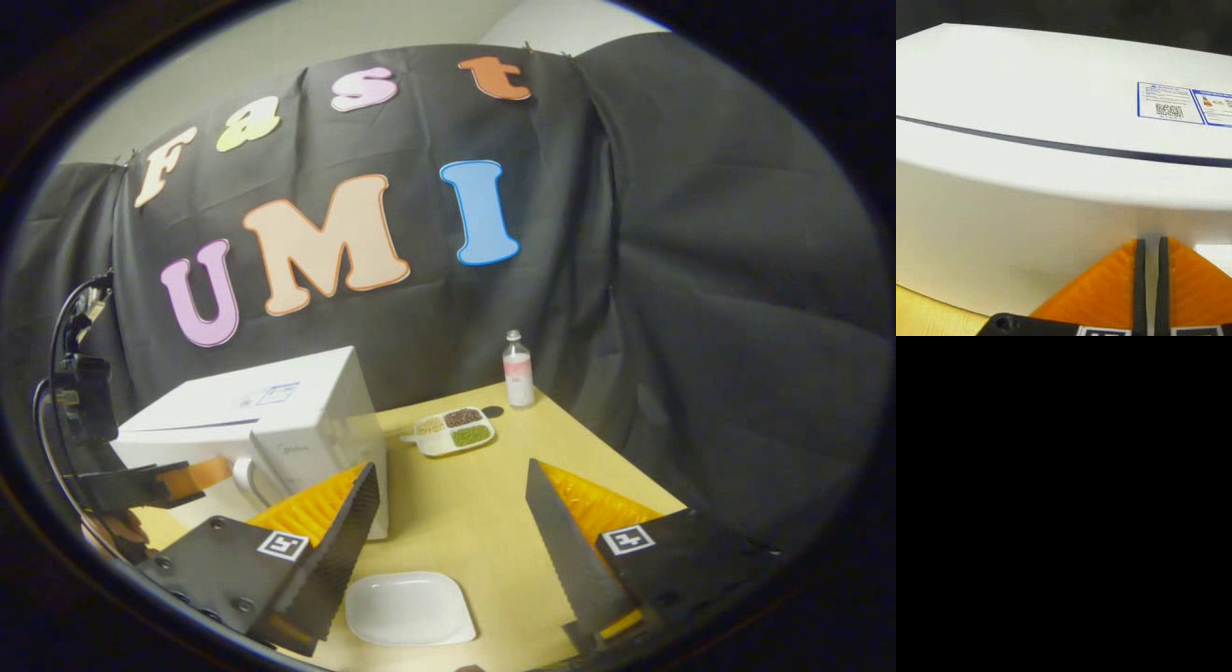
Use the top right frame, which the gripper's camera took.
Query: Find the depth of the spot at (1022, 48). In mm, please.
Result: The spot at (1022, 48) appears at a camera distance of 271 mm.
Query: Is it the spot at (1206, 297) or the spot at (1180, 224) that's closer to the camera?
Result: Of the spot at (1206, 297) and the spot at (1180, 224), the lower depth value goes to the spot at (1206, 297).
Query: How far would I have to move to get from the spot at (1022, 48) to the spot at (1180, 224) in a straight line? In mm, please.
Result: The actual distance between the spot at (1022, 48) and the spot at (1180, 224) is close to 223 mm.
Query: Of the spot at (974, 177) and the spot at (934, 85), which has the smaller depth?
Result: Between the spot at (974, 177) and the spot at (934, 85), the one closer to the camera is the spot at (974, 177).
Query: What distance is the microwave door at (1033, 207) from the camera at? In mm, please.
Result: The image puts the microwave door at (1033, 207) at a depth of 138 mm.
